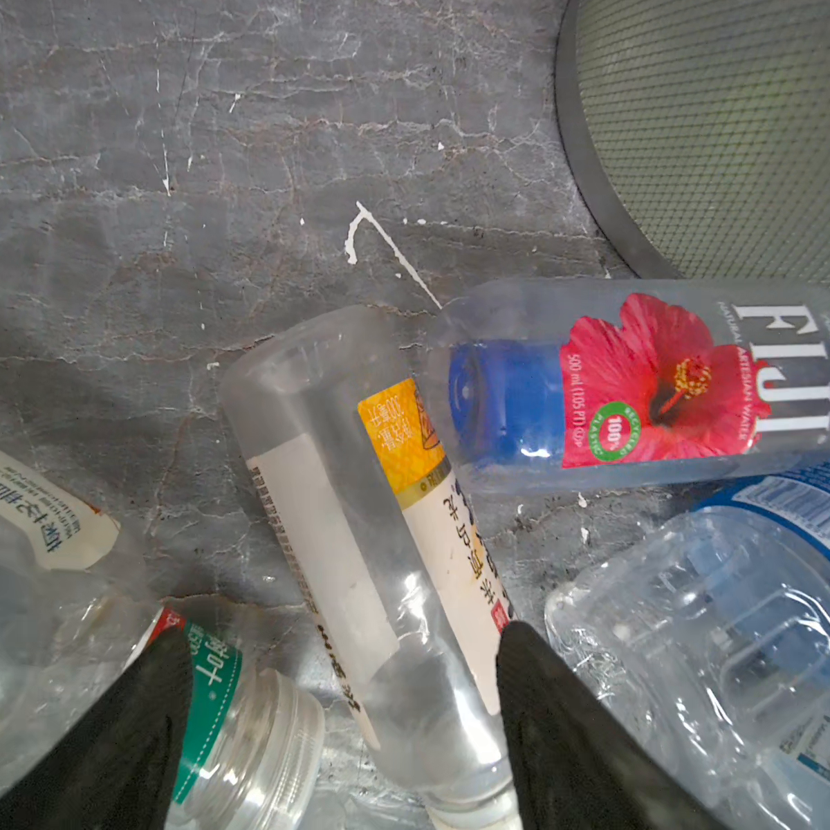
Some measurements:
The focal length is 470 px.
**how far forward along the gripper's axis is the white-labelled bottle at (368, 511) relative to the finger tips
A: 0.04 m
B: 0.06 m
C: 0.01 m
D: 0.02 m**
A: 0.04 m

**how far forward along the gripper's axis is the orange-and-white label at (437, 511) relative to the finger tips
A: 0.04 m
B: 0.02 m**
A: 0.04 m

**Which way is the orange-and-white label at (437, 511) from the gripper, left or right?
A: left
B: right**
B: right

